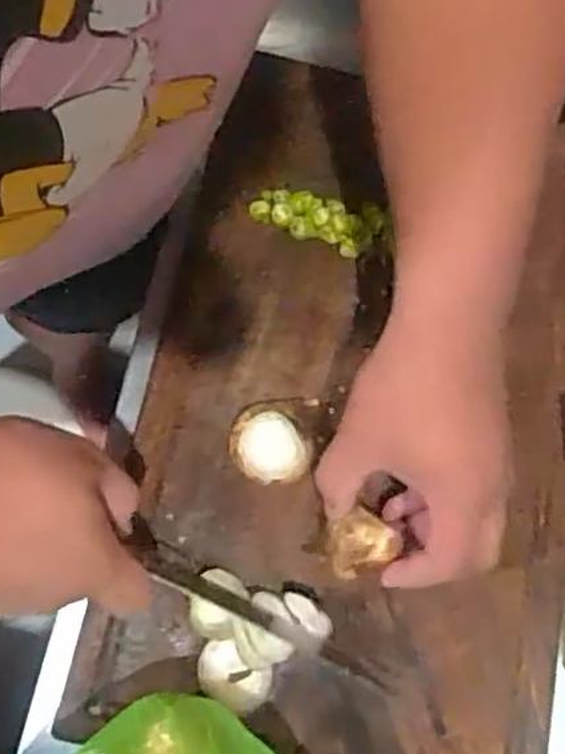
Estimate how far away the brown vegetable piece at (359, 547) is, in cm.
46.7
